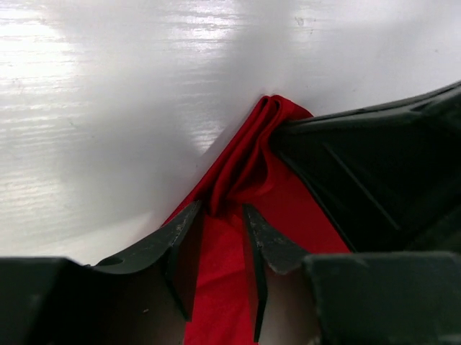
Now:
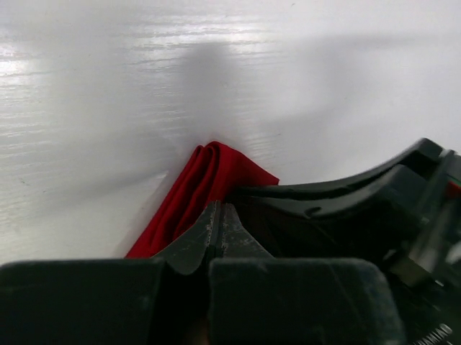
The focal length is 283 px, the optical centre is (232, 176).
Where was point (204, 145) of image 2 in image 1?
[269, 96]
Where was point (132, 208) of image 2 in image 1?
[186, 165]
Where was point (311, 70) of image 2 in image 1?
[401, 9]
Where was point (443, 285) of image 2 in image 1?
moved
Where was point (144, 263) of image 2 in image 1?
on the gripper
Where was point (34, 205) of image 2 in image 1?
[82, 152]
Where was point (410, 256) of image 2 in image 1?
moved
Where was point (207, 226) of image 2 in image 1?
on the gripper
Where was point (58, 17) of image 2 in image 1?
out of view
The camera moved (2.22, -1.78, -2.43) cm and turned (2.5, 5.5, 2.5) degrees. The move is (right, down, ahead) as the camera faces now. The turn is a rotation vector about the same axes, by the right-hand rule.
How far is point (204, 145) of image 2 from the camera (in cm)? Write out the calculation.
Same point in image 1: (269, 96)
Lens distortion: small
Corrected for the turn = (269, 96) rotated by (-2.5, -5.5, -2.5) degrees = (238, 109)
Parallax in y = 109 - 145 = -36 px
Pixels from centre = 109 - 176 = -67 px
Depth = (focal length * move down - pixels from centre * move ahead) / parallax = (283 * (-1.78) - (-67) * (-2.43)) / (-36) = (-503.74 - 162.81) / (-36) = -666.55 / (-36) = 18.5 cm
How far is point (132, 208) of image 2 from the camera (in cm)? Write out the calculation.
Same point in image 1: (186, 165)
Lens distortion: small
Corrected for the turn = (186, 165) rotated by (-2.5, -5.5, -2.5) degrees = (157, 180)
Parallax in y = 180 - 208 = -28 px
Pixels from centre = 180 - 176 = 4 px
Depth = (focal length * move down - pixels from centre * move ahead) / parallax = (283 * (-1.78) - 4 * (-2.43)) / (-28) = (-503.74 - (-9.72)) / (-28) = -494.02 / (-28) = 17.6 cm
